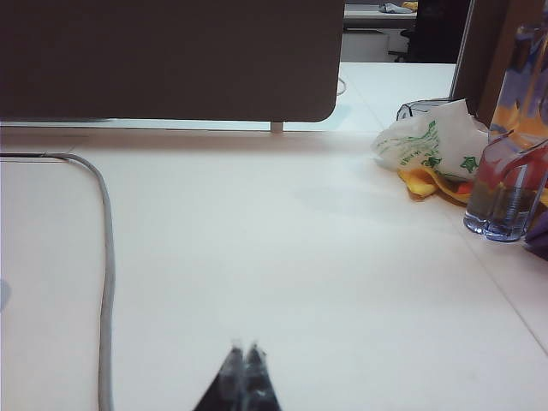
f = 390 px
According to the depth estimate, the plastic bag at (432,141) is 463 millimetres from the camera.
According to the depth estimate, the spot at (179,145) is 610 millimetres from the camera.
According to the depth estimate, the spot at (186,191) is 482 millimetres from the camera.
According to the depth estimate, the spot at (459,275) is 344 millimetres from the camera.
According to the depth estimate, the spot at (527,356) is 269 millimetres from the camera.
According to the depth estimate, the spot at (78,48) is 566 millimetres from the camera.
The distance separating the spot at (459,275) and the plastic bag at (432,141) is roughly 183 millimetres.
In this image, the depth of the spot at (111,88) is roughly 600 millimetres.
